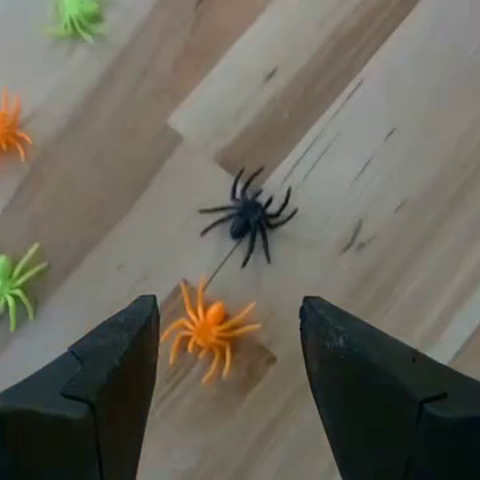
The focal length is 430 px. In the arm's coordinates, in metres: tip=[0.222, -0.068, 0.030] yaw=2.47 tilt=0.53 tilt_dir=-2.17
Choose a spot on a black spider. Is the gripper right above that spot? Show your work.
Black spider: pixel (248, 219)
Where the gripper would land: (230, 319)
Offset right in the picture ≈ 0.007 m
Offset up in the picture ≈ 0.036 m
Picture right, in the arm's axes = (cos(yaw), sin(yaw)) = (cos(2.47), sin(2.47)) = (-0.783, 0.622)
Picture up, in the arm's axes = (-sin(yaw), cos(yaw)) = (-0.622, -0.783)
Move = offset right × picture right + offset up × picture up = 0.007 × (-0.783, 0.622) + 0.036 × (-0.622, -0.783) = (-0.028, -0.024) m
New position = tip + move = (0.222, -0.068) + (-0.028, -0.024) = (0.194, -0.092) m
Length of the move = √((-0.028)² + (-0.024)²) = 0.037 m
Lined up (within 0.02 m)? 0.037 ≥ 0.02, so no
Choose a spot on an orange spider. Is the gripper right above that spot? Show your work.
Orange spider: pixel (210, 328)
Where the gripper would land: (230, 319)
Offset right in the picture ≈ -0.007 m
Offset up in the picture ≈ -0.003 m
Picture right, in the arm's axes = (cos(yaw), sin(yaw)) = (cos(2.47), sin(2.47)) = (-0.783, 0.622)
Picture up, in the arm's axes = (-sin(yaw), cos(yaw)) = (-0.622, -0.783)
Move = offset right × picture right + offset up × picture up = -0.007 × (-0.783, 0.622) + (-0.003) × (-0.622, -0.783) = (0.007, -0.002) m
New position = tip + move = (0.222, -0.068) + (0.007, -0.002) = (0.229, -0.070) m
Length of the move = √(0.007² + (-0.002)²) = 0.007 m
Lined up (within 0.02 m)? 0.007 < 0.02, so yes
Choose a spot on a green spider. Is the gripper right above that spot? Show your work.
Green spider: pixel (2, 282)
Where the gripper would land: (230, 319)
Offset right in the picture ≈ -0.084 m
Offset up in the picture ≈ 0.014 m
Picture right, in the arm's axes = (cos(yaw), sin(yaw)) = (cos(2.47), sin(2.47)) = (-0.783, 0.622)
Picture up, in the arm's axes = (-sin(yaw), cos(yaw)) = (-0.622, -0.783)
Move = offset right × picture right + offset up × picture up = -0.084 × (-0.783, 0.622) + 0.014 × (-0.622, -0.783) = (0.057, -0.063) m
New position = tip + move = (0.222, -0.068) + (0.057, -0.063) = (0.279, -0.131) m
Length of the move = √(0.057² + (-0.063)²) = 0.085 m
Lined up (within 0.02 m)? 0.085 ≥ 0.02, so no
